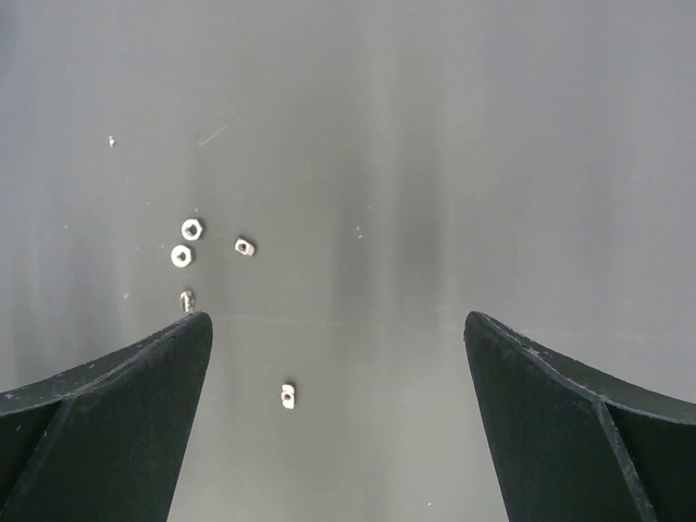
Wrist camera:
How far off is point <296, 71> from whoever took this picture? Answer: Roughly 10.5 inches from the viewpoint.
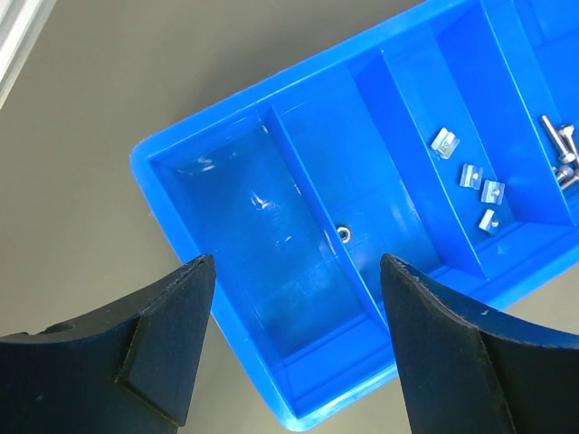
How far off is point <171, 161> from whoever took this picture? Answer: Roughly 9.1 inches from the viewpoint.
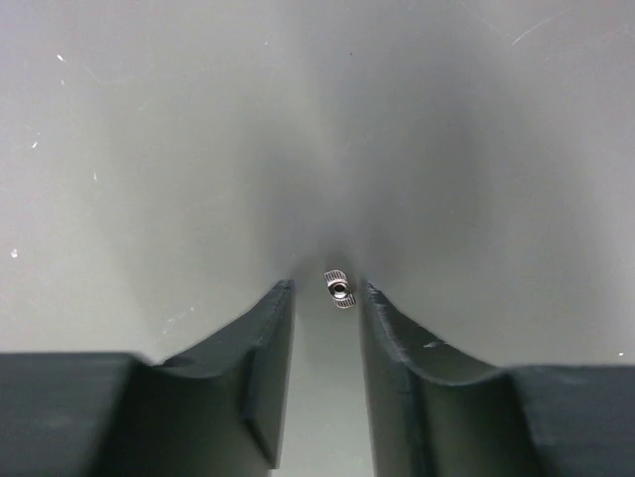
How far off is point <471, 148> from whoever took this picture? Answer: Roughly 5.5 inches from the viewpoint.
